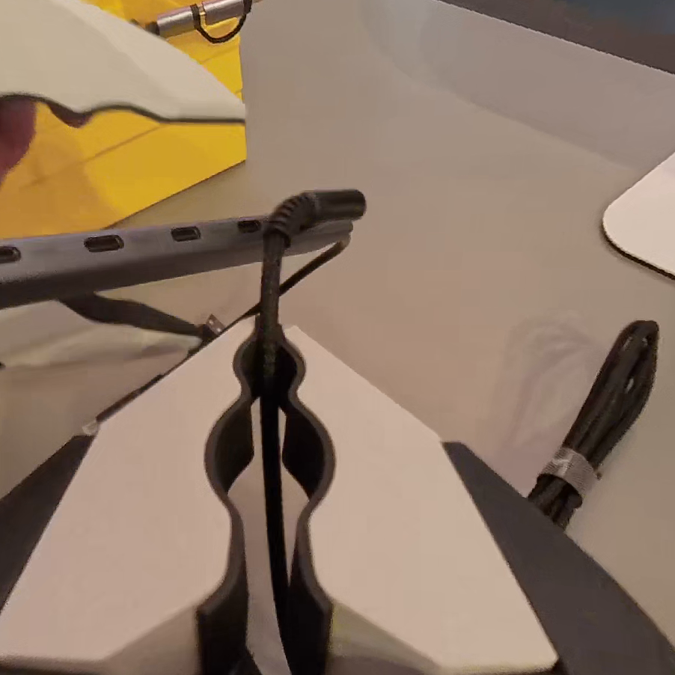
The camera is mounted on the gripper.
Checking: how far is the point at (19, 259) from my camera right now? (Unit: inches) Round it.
That's 4 in.

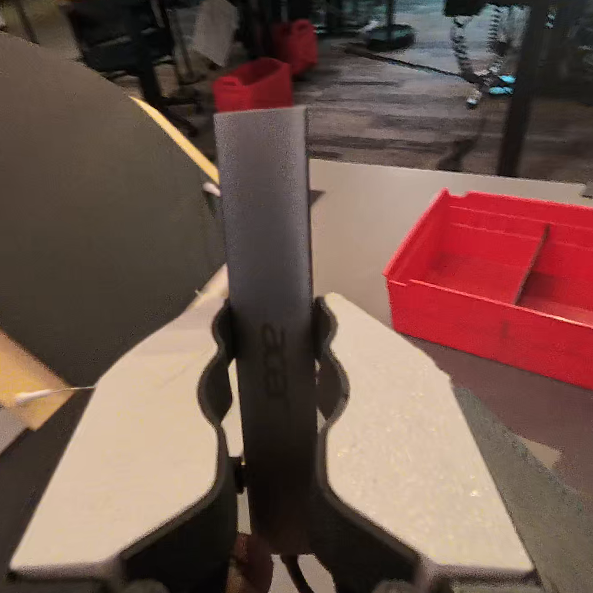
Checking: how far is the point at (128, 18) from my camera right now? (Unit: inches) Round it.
That's 95 in.

